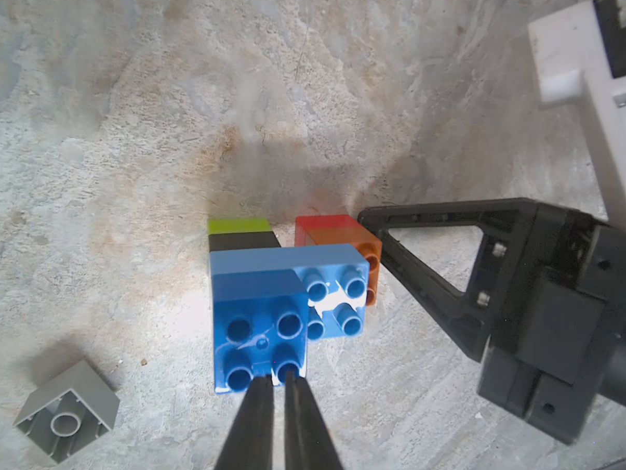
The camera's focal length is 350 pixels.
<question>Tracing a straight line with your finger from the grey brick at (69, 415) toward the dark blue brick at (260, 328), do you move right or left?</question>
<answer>Right</answer>
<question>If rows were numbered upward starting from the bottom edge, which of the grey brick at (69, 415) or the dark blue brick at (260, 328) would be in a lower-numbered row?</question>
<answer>The grey brick</answer>
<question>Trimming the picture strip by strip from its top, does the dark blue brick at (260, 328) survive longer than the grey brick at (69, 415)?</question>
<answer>No</answer>
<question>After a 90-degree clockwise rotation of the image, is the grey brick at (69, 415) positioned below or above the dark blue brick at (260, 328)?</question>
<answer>Above</answer>
